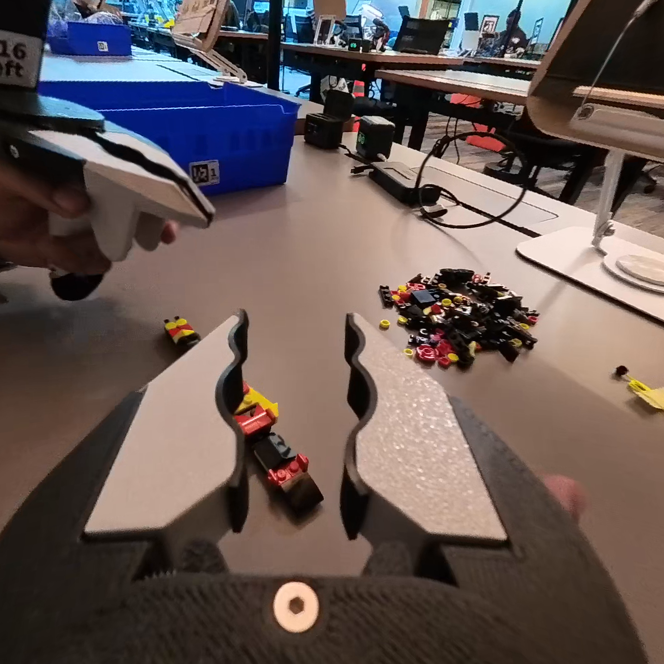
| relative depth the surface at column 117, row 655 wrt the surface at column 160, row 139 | -0.372m |
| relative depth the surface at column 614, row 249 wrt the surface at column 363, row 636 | 0.438m |
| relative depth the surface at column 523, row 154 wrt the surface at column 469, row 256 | 1.789m |
